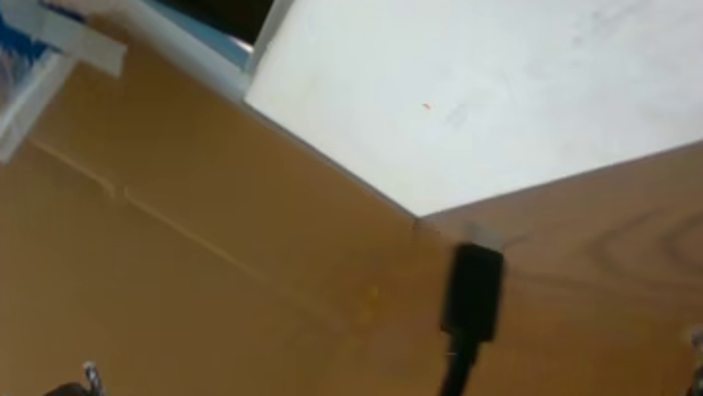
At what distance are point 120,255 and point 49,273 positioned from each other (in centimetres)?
9.7

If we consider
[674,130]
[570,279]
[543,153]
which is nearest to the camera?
[674,130]

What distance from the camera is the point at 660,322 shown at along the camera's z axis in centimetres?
45.0

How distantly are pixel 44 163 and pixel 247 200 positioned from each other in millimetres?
299

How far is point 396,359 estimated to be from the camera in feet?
2.704

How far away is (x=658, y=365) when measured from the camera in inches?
16.89

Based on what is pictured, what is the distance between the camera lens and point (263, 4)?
88.2 cm

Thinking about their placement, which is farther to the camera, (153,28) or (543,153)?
(153,28)

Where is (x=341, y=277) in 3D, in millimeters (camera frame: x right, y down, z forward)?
(-15, 129, 1041)

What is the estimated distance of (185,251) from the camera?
976 mm

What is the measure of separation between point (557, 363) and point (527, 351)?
0.164 ft

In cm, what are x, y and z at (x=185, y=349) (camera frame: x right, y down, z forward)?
(-24.8, 22.7, 95.6)

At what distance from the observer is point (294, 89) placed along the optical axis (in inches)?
35.24

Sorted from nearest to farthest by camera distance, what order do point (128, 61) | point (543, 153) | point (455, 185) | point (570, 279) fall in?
point (570, 279)
point (543, 153)
point (455, 185)
point (128, 61)

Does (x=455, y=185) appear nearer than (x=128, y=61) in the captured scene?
Yes

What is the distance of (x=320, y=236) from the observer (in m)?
1.040

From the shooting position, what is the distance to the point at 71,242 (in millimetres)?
932

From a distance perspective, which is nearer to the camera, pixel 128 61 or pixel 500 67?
pixel 500 67

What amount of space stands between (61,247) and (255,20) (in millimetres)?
433

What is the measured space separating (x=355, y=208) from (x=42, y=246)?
474 mm

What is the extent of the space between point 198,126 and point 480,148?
47.2cm

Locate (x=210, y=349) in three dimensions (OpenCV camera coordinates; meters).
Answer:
(-0.212, 0.229, 0.966)

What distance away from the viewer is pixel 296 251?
102.5 centimetres
